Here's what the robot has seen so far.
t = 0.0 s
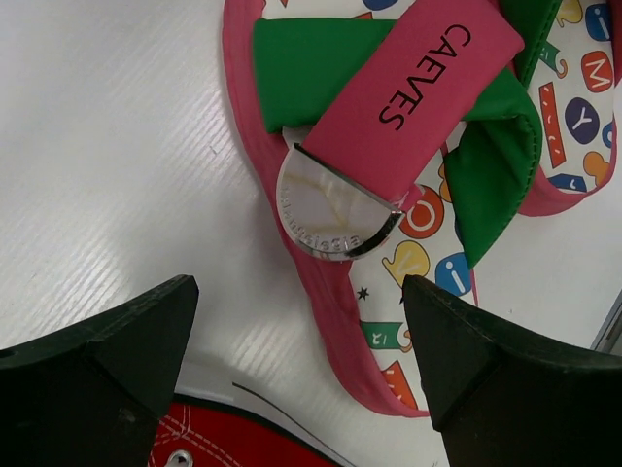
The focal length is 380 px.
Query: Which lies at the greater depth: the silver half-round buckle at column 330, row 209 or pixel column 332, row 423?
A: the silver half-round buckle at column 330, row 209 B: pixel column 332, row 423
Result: B
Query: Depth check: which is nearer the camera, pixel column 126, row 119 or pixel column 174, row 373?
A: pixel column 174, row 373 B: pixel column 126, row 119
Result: A
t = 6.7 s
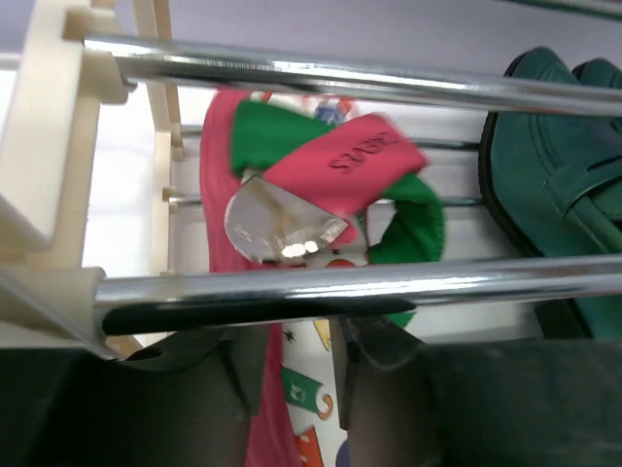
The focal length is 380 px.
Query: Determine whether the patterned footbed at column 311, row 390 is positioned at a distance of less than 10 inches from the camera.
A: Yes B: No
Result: A
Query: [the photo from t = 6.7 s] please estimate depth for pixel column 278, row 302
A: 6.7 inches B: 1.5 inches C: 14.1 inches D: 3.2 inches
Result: D
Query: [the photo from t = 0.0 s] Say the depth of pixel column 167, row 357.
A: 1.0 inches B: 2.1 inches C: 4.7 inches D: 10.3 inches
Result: C
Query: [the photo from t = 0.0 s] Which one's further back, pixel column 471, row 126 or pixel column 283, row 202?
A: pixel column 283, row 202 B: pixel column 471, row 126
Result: B
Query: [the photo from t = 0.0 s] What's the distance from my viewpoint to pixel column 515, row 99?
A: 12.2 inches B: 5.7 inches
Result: B
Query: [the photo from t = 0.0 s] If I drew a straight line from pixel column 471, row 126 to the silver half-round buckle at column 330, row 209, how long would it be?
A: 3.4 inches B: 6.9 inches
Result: A
